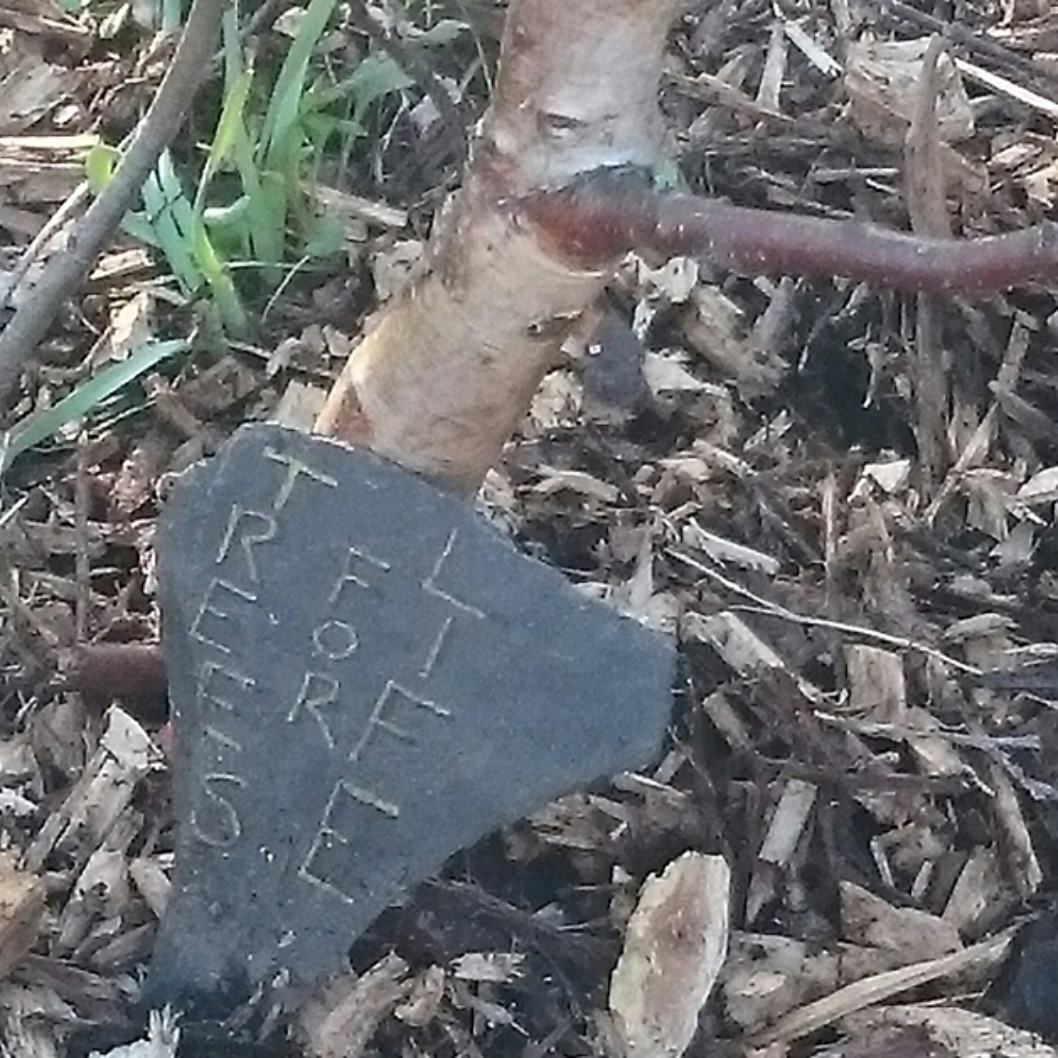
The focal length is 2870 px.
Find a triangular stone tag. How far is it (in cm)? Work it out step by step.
Pixel: (361, 699)
Edge pixels: (174, 1003), (472, 512)
Apparent span = √((472 − 174)² + (1003 − 512)²) = 574 px
Real span ≈ 12.5 cm
Distance = focal length × real span / apparent span = 2870 × 12.5 / 574 = 62.5 cm
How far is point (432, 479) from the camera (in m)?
0.633
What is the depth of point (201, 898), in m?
0.638
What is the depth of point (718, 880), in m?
0.655
